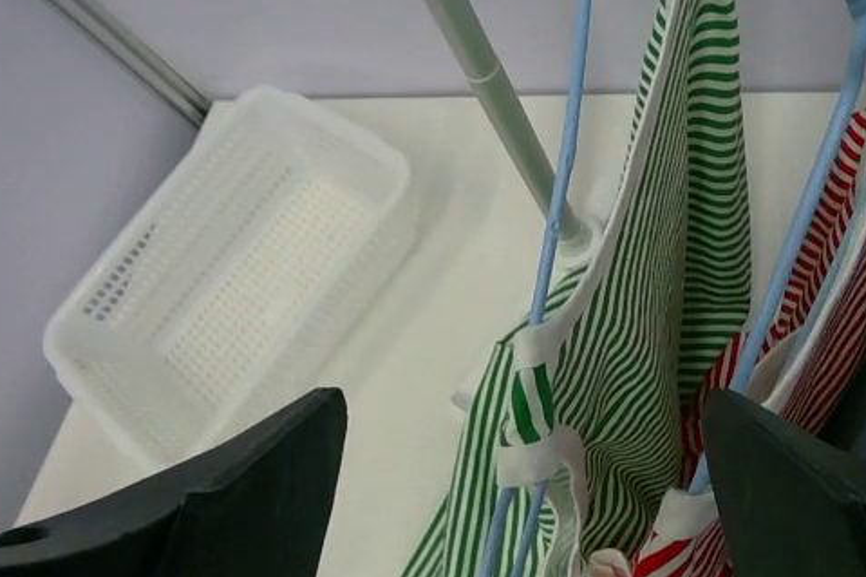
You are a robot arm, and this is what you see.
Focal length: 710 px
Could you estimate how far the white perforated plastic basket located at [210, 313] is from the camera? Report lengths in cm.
76.3cm
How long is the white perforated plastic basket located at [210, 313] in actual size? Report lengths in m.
0.351m
